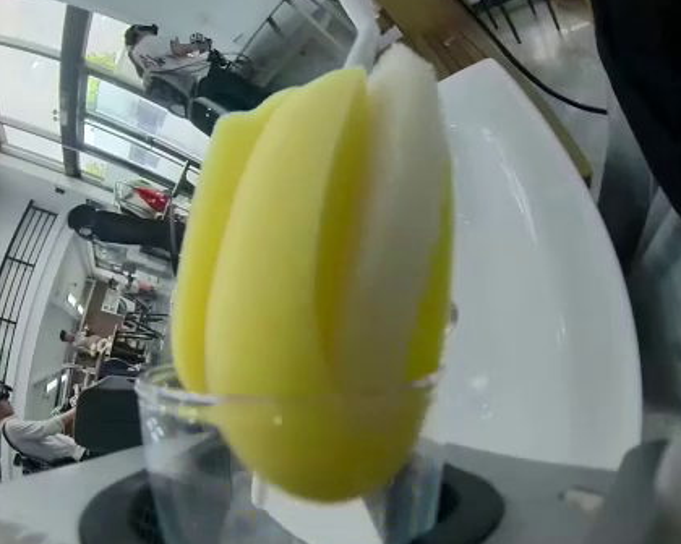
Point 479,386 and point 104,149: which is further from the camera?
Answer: Point 104,149.
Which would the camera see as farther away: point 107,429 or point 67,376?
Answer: Point 67,376.
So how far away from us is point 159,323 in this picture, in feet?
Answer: ~11 ft.
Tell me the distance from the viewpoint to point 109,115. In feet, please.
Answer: ~7 ft.
